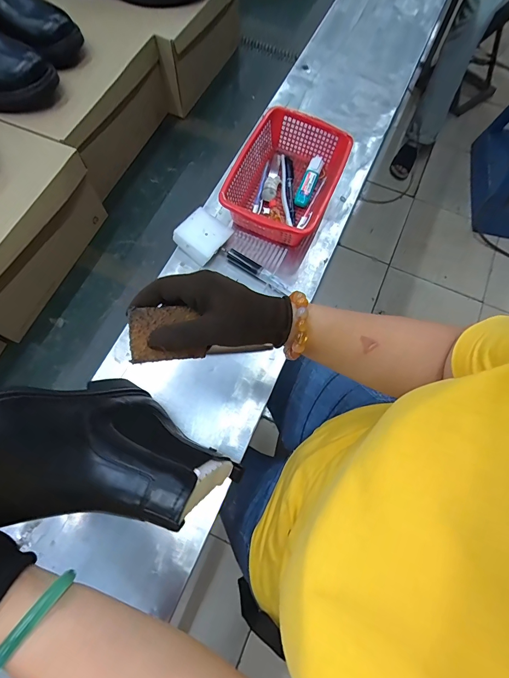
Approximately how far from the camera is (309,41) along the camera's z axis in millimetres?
727

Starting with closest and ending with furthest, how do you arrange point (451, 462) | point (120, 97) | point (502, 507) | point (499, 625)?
point (499, 625) < point (502, 507) < point (451, 462) < point (120, 97)

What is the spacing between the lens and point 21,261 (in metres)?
0.446

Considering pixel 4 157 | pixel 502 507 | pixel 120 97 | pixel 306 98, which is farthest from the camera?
pixel 306 98

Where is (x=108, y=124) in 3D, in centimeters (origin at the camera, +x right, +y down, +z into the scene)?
(-22.3, -32.7, 52.6)

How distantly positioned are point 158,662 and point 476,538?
0.771 feet

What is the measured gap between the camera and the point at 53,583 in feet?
0.838

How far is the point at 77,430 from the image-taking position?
298mm

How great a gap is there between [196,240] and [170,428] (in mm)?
276

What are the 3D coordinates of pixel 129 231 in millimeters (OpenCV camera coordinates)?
(-207, -180, 572)

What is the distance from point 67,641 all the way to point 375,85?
963mm

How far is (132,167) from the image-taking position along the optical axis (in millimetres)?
623

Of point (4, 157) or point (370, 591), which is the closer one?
point (370, 591)

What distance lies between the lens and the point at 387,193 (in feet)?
5.262

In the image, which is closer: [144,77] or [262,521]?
[262,521]

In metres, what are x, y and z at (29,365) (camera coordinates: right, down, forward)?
(-0.320, 0.038, 0.490)

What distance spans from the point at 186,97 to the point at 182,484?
0.664 meters

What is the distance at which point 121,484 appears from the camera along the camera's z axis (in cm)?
29.1

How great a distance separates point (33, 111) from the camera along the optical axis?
0.485m

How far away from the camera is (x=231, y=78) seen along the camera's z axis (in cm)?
70.0

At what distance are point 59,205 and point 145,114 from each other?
28.0 cm

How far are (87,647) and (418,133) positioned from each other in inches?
74.07

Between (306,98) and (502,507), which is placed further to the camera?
(306,98)
